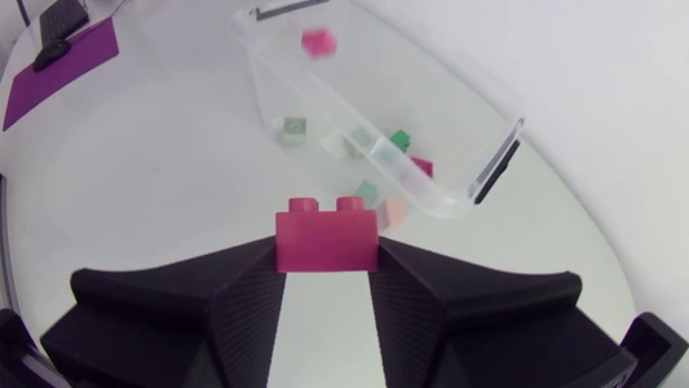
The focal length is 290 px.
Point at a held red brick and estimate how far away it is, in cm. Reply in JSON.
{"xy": [326, 236], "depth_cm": 8.8}
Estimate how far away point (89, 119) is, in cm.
37.4
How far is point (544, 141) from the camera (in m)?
0.458
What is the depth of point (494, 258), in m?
0.341
